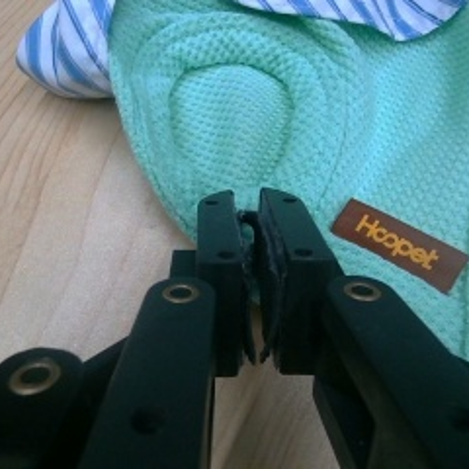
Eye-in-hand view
Can u tell how long the brown label is
In cm, please. Answer: Around 2.8 centimeters long.
How far into the scene is the brown label, counting from the camera, in cm? Answer: It's 9.5 centimeters away.
Now find how far the green fabric at x=288, y=102 is from the blue-striped white cloth at x=63, y=47. In cm, please. Answer: About 6.8 centimeters.
